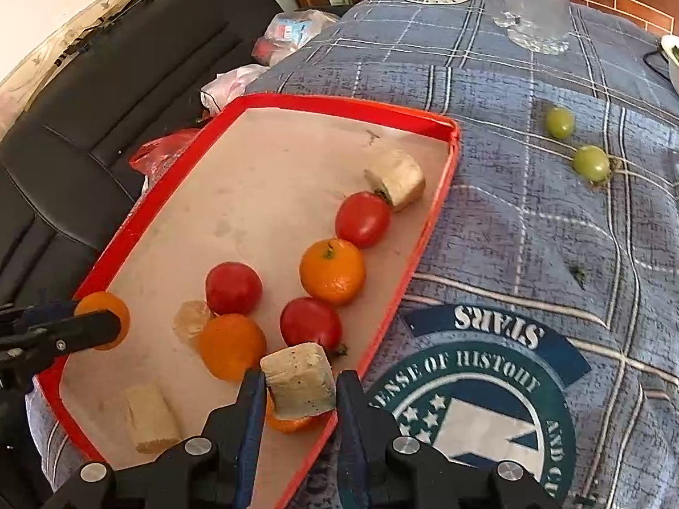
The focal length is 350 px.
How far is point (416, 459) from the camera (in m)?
0.072
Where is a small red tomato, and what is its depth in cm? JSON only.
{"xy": [363, 216], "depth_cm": 18.8}
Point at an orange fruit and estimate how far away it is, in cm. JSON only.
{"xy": [332, 268], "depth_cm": 17.6}
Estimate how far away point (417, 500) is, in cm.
5.9
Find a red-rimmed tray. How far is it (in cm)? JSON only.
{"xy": [252, 199], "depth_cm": 25.4}
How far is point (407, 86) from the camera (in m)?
0.262
